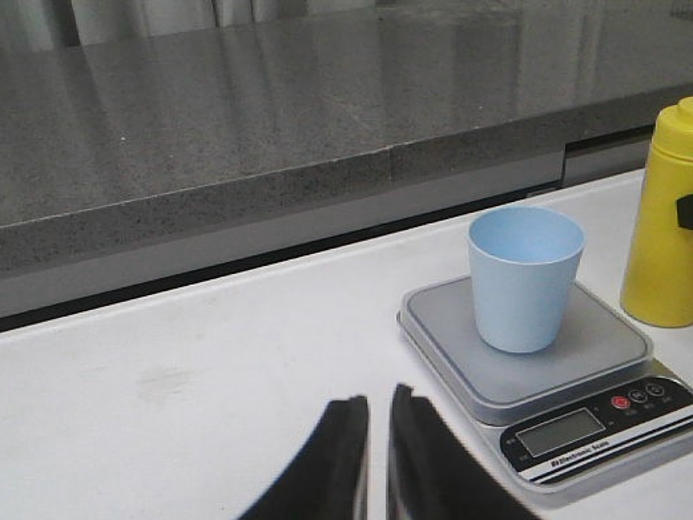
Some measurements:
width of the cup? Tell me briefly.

6.7cm, roughly.

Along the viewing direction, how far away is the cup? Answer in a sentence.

I'd say 40.4cm.

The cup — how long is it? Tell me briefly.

Roughly 10.2cm.

